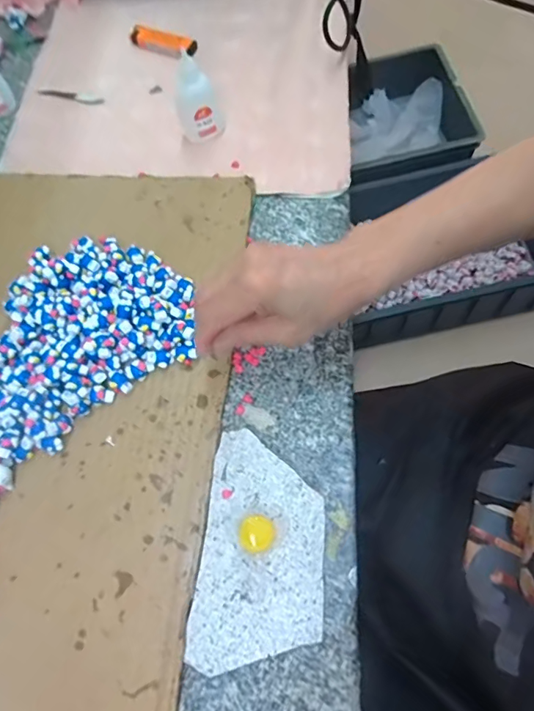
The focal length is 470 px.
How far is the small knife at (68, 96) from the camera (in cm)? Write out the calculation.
Edges: (38, 90), (103, 102)
Actual size across the line of sight ~ 7.5 cm
Size in pixels = sqrt((103 - 38)**2 + (102 - 90)**2) = 66 px
Distance = focal length * actual size / size in pixels = 470 * 7.5 / 66 = 53.4 cm
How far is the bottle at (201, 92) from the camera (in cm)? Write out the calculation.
Edges: (182, 50), (212, 138)
Actual size across the line of sight ~ 9.1 cm
Size in pixels = sqrt((212 - 182)**2 + (138 - 50)**2) = 93 px
Distance = focal length * actual size / size in pixels = 470 * 9.1 / 93 = 46.0 cm
